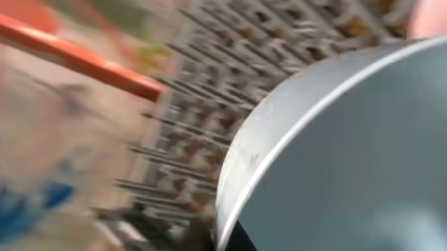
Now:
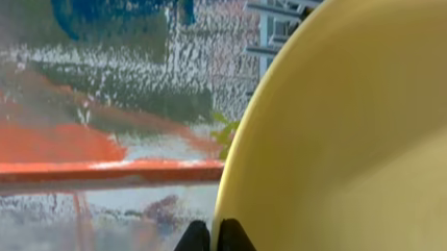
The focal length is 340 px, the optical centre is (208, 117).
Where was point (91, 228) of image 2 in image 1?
[1, 81]
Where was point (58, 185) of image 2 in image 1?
out of view
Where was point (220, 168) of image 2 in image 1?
[134, 81]
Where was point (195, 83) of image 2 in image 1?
out of view
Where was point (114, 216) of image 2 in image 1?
[25, 79]
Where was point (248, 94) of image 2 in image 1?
[177, 28]
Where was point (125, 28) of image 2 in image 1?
out of view
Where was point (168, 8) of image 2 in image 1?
out of view
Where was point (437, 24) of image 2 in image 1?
out of view
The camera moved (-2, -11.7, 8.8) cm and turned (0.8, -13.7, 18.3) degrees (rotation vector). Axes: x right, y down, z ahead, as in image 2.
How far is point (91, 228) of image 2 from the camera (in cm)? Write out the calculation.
In image 1: (1, 81)
Lens distortion: small
Without the rotation = (1, 81) rotated by (-0.8, 13.7, -18.3) degrees = (99, 137)
Parallax in y = 137 − 228 = -91 px
Pixels from centre = 137 − 117 = 20 px
Depth = (focal length × move down − pixels from centre × move ahead) ÷ parallax = (340 × (-11.7) − 20 × 8.8) ÷ (-91) = (-3978 − 176) ÷ (-91) = -4154 ÷ (-91) = 45.6 cm
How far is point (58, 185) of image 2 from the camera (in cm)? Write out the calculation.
In image 1: out of view, so can't triangulate
Depth ≈ 43.5 cm
